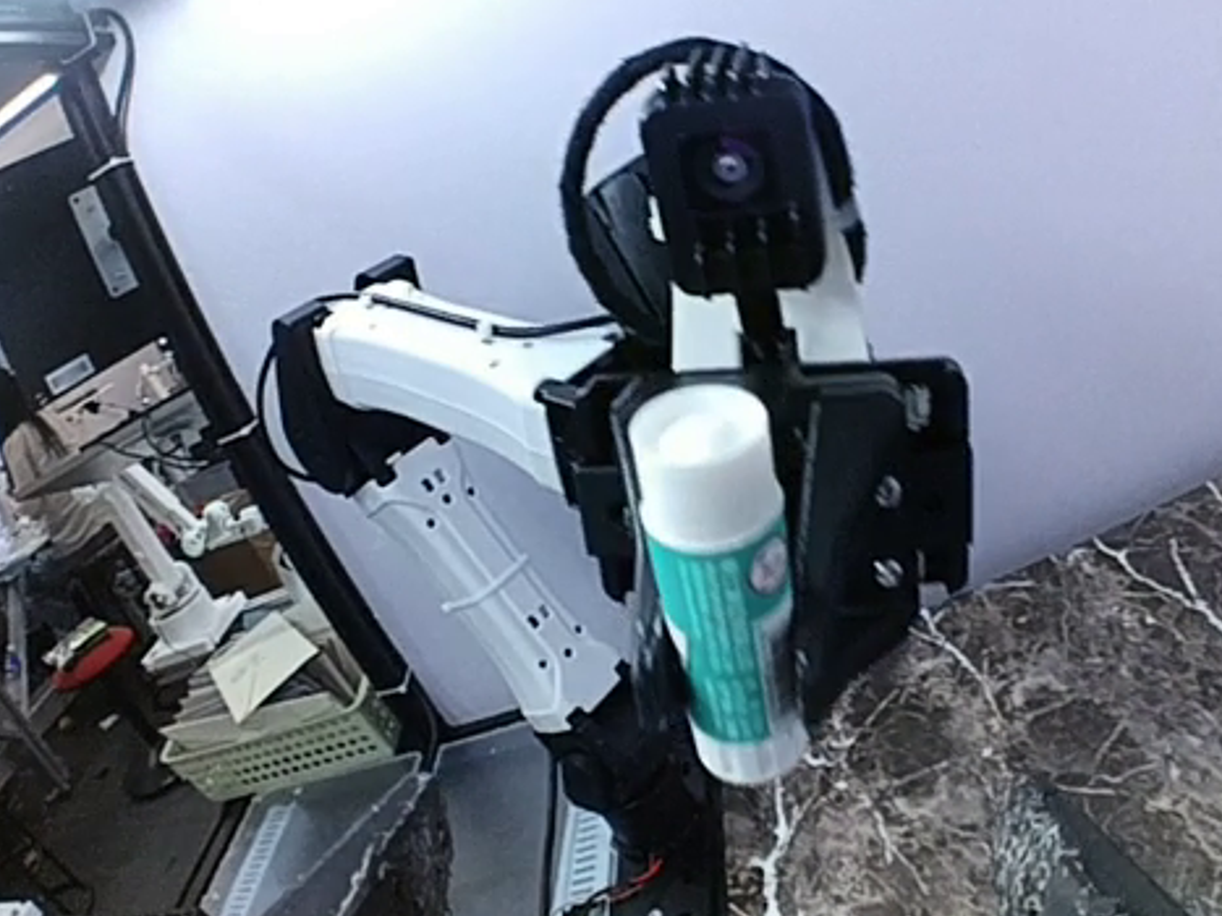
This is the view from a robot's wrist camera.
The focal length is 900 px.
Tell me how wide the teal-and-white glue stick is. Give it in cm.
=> 2.1
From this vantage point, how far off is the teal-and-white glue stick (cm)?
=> 13.2
